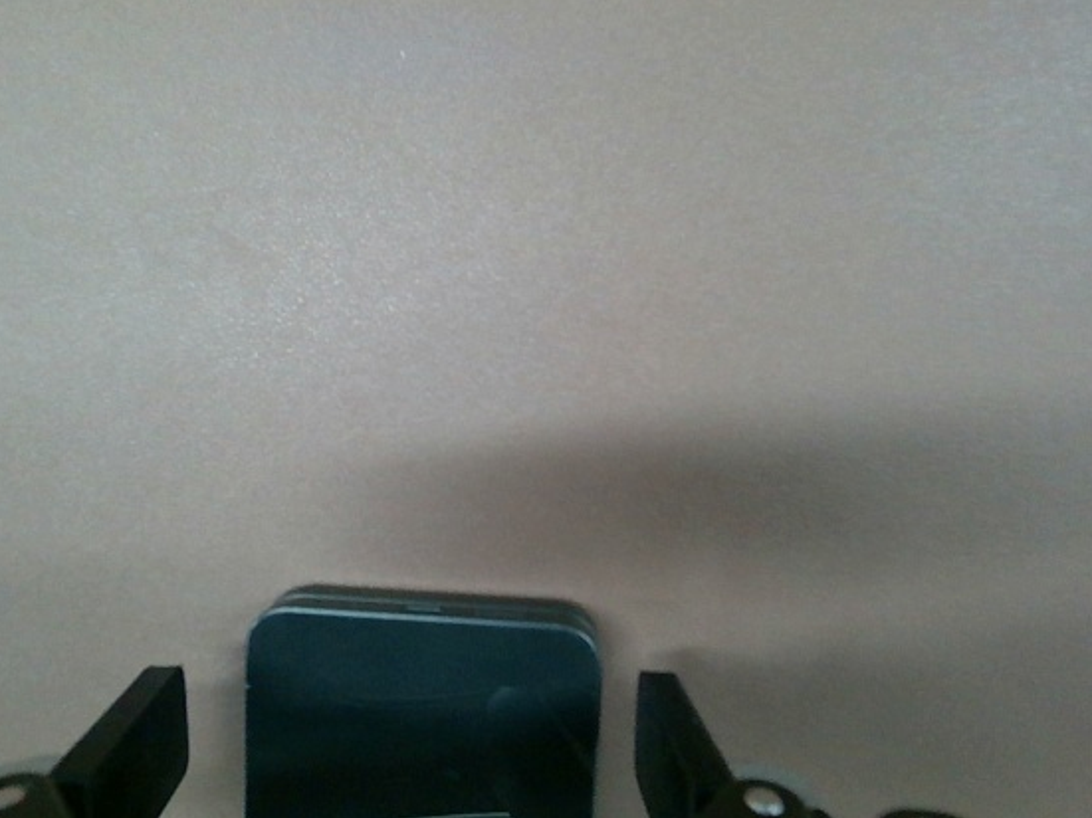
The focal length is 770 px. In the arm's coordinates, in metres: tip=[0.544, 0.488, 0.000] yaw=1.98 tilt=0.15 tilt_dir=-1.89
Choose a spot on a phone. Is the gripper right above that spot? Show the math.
Phone: pixel (421, 737)
Where the gripper would land: (418, 690)
Error right in the image ~ 0.002 m
Error up in the image ~ -0.006 m
Image right, in the arm's axes = (cos(yaw), sin(yaw)) = (cos(1.98), sin(1.98)) = (-0.398, 0.917)
Image up, in the arm's axes = (-sin(yaw), cos(yaw)) = (-0.917, -0.398)
Move = error right * image right + error up * image up = 0.002 * (-0.398, 0.917) + (-0.006) * (-0.917, -0.398) = (0.005, 0.004) m
New position = tip + move = (0.544, 0.488) + (0.005, 0.004) = (0.549, 0.492) m
Distance to move = sqrt(0.005**2 + 0.004**2) = 0.006 m
Lined up (within 0.02 m)? 0.006 < 0.02, so yes
